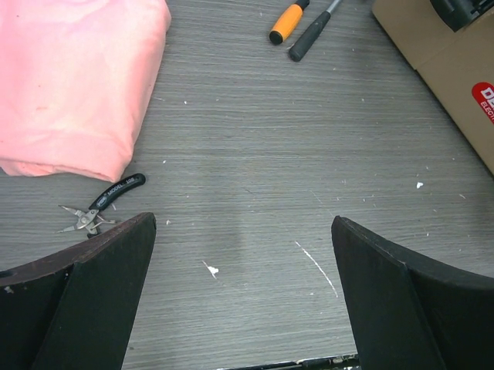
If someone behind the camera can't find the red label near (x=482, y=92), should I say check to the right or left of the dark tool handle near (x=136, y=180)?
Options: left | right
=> right
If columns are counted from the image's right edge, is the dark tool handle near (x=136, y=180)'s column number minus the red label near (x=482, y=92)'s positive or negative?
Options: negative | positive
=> positive
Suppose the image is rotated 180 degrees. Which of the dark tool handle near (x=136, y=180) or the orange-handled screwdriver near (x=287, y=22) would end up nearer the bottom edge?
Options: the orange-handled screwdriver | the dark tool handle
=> the orange-handled screwdriver
